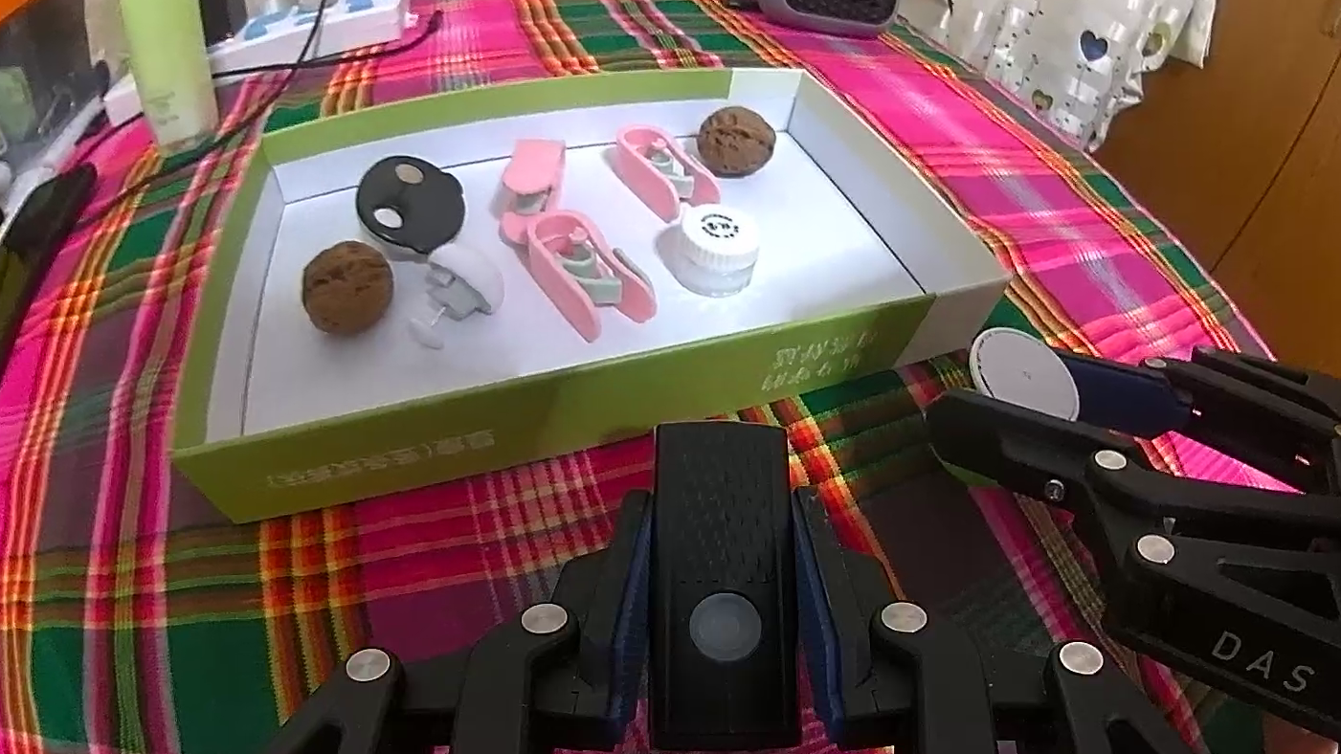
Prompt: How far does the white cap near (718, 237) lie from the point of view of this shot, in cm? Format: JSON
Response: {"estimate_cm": 18.4}

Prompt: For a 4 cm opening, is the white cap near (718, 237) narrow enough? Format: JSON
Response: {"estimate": true}

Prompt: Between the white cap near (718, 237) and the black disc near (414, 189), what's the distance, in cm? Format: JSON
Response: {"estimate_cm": 10.8}

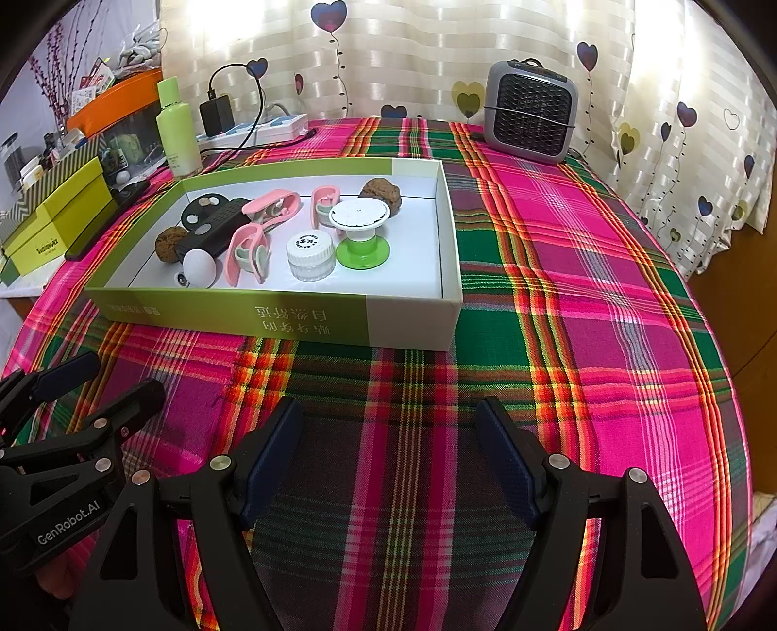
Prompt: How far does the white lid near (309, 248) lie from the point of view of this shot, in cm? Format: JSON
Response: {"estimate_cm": 15.7}

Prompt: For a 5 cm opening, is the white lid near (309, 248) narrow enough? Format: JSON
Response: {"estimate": true}

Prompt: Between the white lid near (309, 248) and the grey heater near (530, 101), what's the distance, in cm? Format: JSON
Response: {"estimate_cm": 32.7}

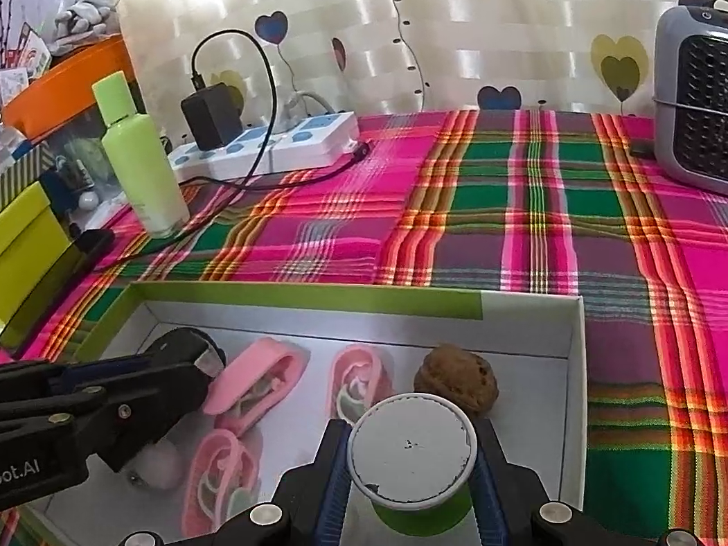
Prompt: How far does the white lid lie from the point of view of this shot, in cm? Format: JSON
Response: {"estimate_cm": 10.6}

